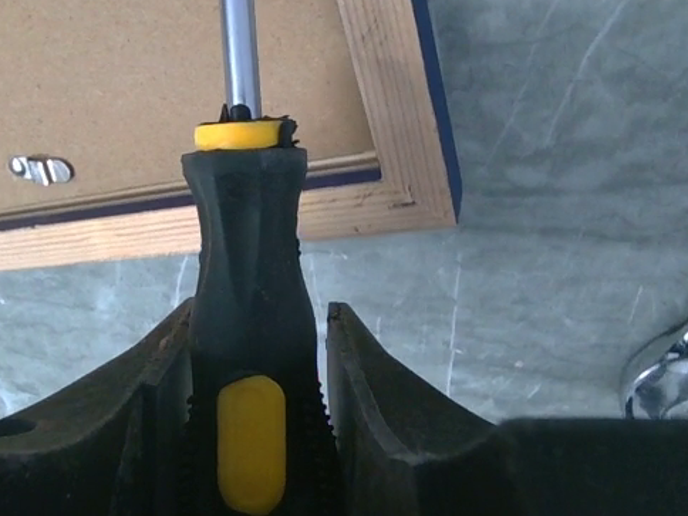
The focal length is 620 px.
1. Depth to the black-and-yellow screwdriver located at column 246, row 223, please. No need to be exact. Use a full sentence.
In camera coordinates, the black-and-yellow screwdriver located at column 246, row 223 has a depth of 11 centimeters.
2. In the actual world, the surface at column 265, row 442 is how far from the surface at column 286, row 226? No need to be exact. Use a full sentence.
Between the surface at column 265, row 442 and the surface at column 286, row 226, the distance is 4 centimeters.
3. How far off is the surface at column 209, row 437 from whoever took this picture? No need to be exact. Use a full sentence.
The distance between the lens and the surface at column 209, row 437 is 11 centimeters.
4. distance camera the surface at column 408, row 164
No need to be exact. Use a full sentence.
The distance from the camera to the surface at column 408, row 164 is 15 centimeters.
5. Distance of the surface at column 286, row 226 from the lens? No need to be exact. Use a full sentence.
From where the picture was taken, the surface at column 286, row 226 is about 11 centimeters away.
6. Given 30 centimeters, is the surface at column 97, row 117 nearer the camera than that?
Yes.
